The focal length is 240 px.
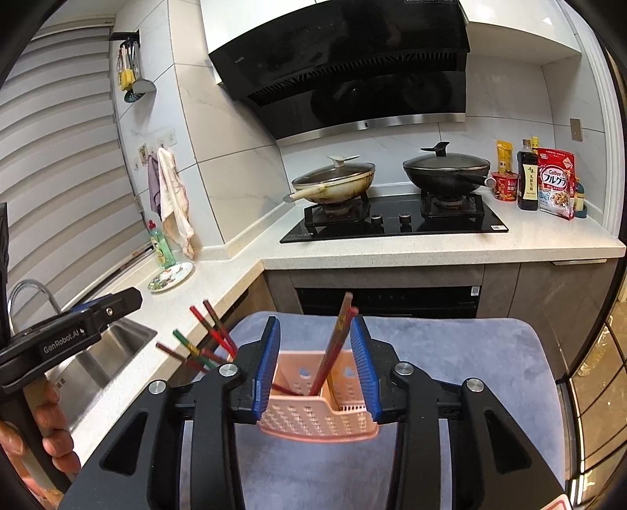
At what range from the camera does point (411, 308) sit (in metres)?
0.687

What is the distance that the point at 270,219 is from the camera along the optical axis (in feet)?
3.441

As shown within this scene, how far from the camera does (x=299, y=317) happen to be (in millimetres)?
557

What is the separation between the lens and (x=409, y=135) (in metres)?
0.912

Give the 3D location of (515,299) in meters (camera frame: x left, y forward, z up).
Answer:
(-0.602, 0.539, -0.108)

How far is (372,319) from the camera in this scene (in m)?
0.495

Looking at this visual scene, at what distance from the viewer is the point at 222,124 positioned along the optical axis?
761mm

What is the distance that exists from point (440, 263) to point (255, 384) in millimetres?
603

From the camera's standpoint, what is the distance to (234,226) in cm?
85.1

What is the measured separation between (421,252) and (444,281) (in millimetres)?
121

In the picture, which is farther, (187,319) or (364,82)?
(364,82)

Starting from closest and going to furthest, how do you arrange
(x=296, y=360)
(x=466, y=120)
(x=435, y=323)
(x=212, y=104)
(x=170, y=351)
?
(x=170, y=351)
(x=296, y=360)
(x=435, y=323)
(x=212, y=104)
(x=466, y=120)

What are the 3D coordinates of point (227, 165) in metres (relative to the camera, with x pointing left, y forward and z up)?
(0.322, 0.805, 0.362)

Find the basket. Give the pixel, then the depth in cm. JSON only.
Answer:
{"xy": [318, 412], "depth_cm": 23.3}

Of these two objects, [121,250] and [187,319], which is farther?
[121,250]

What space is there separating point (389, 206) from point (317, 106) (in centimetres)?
51.9

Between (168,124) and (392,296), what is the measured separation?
0.933 meters

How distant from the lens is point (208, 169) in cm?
72.3
